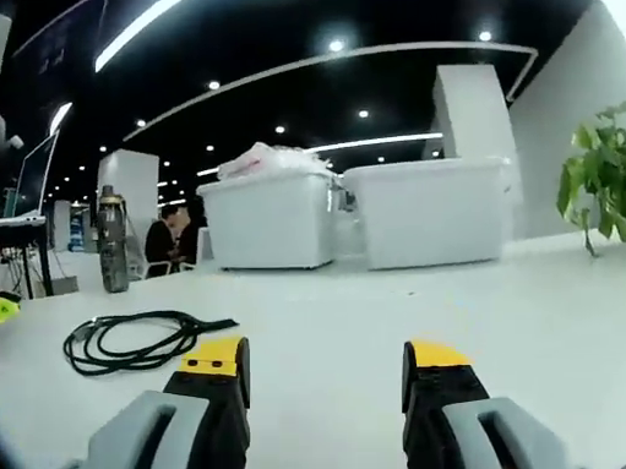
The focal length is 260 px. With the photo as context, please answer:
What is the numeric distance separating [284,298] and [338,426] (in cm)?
32.0

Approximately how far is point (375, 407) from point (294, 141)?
5274 mm

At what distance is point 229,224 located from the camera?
76.8cm

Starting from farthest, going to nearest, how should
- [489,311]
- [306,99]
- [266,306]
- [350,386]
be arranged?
[306,99], [266,306], [489,311], [350,386]

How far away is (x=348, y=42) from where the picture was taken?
2350 millimetres

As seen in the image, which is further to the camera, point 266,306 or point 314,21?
point 314,21

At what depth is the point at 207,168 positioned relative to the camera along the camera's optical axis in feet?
17.673

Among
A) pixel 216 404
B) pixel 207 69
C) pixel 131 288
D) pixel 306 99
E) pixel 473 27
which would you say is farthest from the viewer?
pixel 306 99

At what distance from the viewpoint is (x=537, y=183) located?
2590 millimetres

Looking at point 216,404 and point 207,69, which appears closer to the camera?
point 216,404

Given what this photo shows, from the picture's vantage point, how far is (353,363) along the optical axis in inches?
7.81

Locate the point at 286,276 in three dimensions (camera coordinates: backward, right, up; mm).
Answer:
(-646, -68, -105)

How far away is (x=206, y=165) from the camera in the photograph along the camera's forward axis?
5.385 m

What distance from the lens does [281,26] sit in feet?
6.847

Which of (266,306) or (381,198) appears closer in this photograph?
(266,306)

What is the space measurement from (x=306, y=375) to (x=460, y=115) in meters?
2.912

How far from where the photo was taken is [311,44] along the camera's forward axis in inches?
94.69

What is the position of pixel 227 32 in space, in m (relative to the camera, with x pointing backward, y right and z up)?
(-2.083, -1.000, 2.177)

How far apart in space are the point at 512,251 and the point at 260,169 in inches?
29.90

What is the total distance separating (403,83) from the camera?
125.66 inches

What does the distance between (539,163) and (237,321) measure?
3989 mm

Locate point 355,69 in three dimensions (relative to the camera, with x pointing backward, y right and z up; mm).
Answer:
(-2938, 546, 2220)

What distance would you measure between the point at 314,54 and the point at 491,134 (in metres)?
2.269
